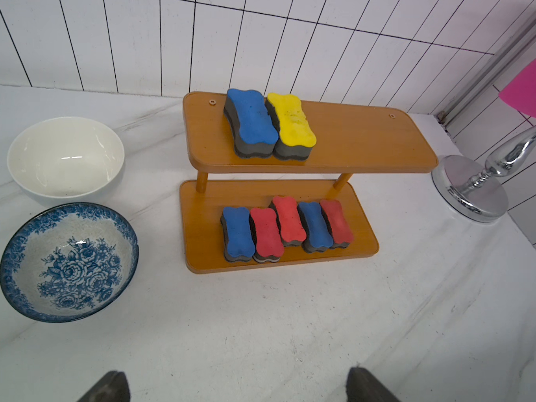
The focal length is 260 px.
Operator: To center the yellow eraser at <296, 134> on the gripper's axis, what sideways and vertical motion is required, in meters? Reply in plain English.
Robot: The alignment correction needed for the yellow eraser at <296, 134> in the end effector's frame is 0.063 meters to the right and 0.051 meters up.
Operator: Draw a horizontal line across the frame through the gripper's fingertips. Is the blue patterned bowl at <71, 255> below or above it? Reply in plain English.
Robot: In the frame, the blue patterned bowl at <71, 255> is above the gripper's fingertips.
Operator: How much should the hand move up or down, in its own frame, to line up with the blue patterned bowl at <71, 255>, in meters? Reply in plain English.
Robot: In the gripper's frame, the vertical correction needed to align with the blue patterned bowl at <71, 255> is 0.071 meters down.
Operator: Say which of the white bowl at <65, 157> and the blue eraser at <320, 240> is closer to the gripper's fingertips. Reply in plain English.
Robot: Comparing the white bowl at <65, 157> with the blue eraser at <320, 240>, the fingertips are nearer to the blue eraser.
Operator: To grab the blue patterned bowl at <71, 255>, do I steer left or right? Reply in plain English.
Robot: To grasp the blue patterned bowl at <71, 255>, the jaws have to slide left.
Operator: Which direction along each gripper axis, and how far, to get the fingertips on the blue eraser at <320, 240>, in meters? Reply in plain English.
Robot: In the end effector's frame, the offset from the fingertips to the blue eraser at <320, 240> is 0.123 meters to the right, 0.087 meters down and 0.252 meters forward.
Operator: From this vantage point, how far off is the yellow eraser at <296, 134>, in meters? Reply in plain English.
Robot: From the lens, the yellow eraser at <296, 134> is about 0.248 meters away.
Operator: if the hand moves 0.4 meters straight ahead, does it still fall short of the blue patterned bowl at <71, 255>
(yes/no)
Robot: No
